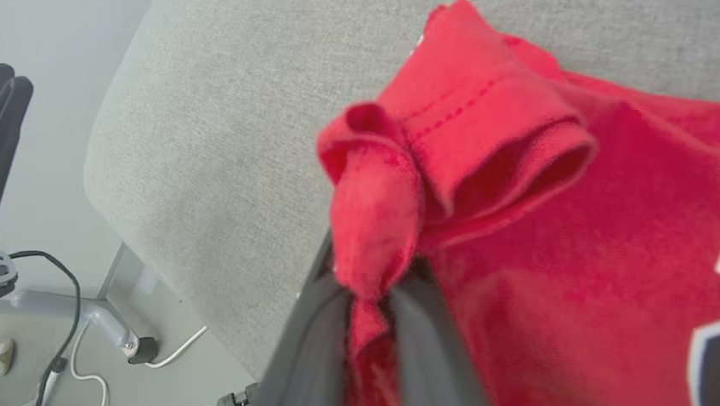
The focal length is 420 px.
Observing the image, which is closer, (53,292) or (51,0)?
(51,0)

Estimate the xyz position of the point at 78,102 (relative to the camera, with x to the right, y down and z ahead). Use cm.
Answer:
(-46.6, -16.6, 68.1)

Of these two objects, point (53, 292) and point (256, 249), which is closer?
point (256, 249)

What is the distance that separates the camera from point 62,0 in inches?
23.51

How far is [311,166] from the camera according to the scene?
251mm

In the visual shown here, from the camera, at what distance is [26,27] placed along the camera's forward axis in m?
0.588

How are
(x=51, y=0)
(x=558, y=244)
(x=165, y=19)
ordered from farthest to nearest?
1. (x=51, y=0)
2. (x=165, y=19)
3. (x=558, y=244)

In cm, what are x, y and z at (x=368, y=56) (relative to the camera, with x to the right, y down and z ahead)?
(0.5, -8.8, 24.7)

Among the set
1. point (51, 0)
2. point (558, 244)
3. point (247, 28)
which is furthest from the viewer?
point (51, 0)

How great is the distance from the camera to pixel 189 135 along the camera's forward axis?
0.351 meters

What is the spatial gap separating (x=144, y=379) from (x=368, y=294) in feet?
3.463

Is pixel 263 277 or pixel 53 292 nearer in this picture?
pixel 263 277

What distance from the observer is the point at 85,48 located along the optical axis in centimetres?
64.5

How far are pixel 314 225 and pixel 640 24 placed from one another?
0.593 feet

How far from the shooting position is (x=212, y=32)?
376 mm

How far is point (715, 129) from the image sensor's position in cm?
12.8

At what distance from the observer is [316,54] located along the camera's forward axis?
27.5 cm

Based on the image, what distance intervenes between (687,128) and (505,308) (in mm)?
85

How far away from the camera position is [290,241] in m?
0.250

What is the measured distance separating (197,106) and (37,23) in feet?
1.471

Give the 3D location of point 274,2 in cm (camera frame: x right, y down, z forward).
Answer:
(-6.8, -16.0, 32.7)

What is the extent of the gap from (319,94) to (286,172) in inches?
2.10

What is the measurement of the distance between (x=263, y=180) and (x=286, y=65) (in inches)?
3.32
